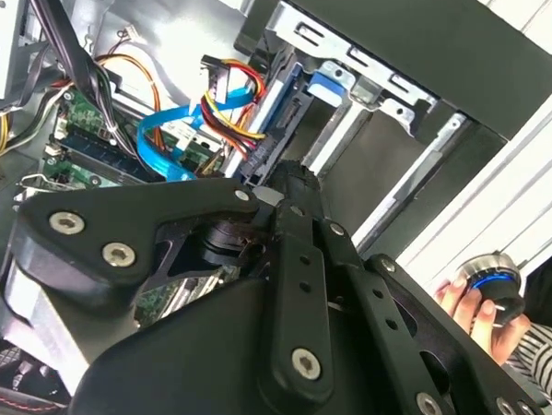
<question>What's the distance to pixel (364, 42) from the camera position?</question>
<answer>roughly 14.7 cm</answer>
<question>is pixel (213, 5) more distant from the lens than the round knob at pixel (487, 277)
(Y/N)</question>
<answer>N</answer>
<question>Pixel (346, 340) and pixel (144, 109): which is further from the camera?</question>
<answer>pixel (144, 109)</answer>
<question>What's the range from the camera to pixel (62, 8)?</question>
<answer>roughly 18.3 cm</answer>
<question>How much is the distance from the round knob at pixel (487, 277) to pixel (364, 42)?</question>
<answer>roughly 36.0 cm</answer>
